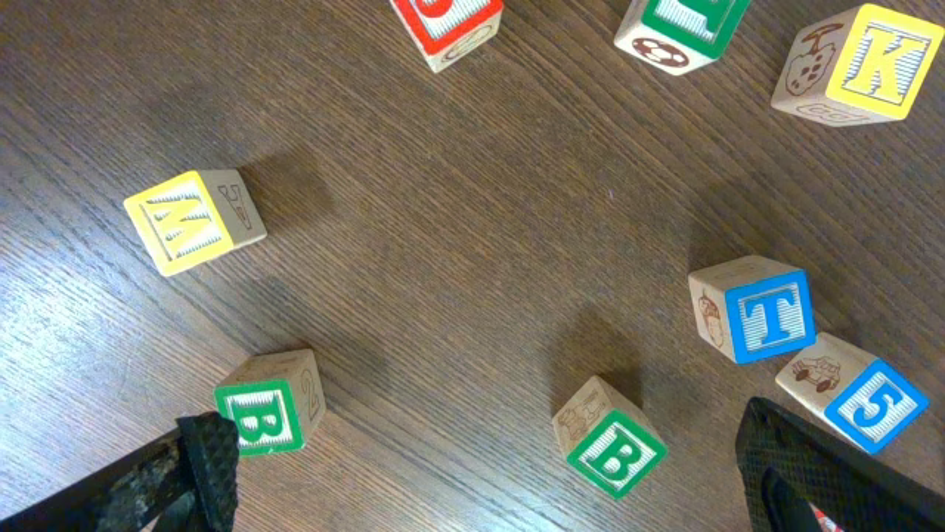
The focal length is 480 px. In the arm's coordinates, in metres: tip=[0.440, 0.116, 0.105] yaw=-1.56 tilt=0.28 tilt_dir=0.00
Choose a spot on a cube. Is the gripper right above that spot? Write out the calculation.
Cube: at (195, 216)
Going straight down, the gripper lands at: (469, 299)
Error right in the picture ≈ -0.098 m
Error up in the picture ≈ 0.036 m
Picture right, in the arm's axes = (cos(yaw), sin(yaw)) = (cos(-1.56), sin(-1.56)) = (0.011, -1.000)
Picture up, in the arm's axes = (-sin(yaw), cos(yaw)) = (1.000, 0.011)
Move = error right × picture right + error up × picture up = -0.098 × (0.011, -1.000) + 0.036 × (1.000, 0.011) = (0.035, 0.098) m
New position = tip + move = (0.440, 0.116) + (0.035, 0.098) = (0.475, 0.214) m
Distance to move = √(0.035² + 0.098²) = 0.104 m
Lined up (within 0.02 m)? 0.104 ≥ 0.02, so no
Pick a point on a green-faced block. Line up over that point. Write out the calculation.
Green-faced block: at (612, 445)
Going straight down, the gripper lands at: (469, 299)
Error right in the picture ≈ 0.055 m
Error up in the picture ≈ -0.051 m
Picture right, in the arm's axes = (cos(yaw), sin(yaw)) = (cos(-1.56), sin(-1.56)) = (0.011, -1.000)
Picture up, in the arm's axes = (-sin(yaw), cos(yaw)) = (1.000, 0.011)
Move = error right × picture right + error up × picture up = 0.055 × (0.011, -1.000) + (-0.051) × (1.000, 0.011) = (-0.050, -0.056) m
New position = tip + move = (0.440, 0.116) + (-0.050, -0.056) = (0.390, 0.060) m
Distance to move = √((-0.050)² + (-0.056)²) = 0.075 m
Lined up before the move (within 0.02 m)? 0.075 ≥ 0.02, so no
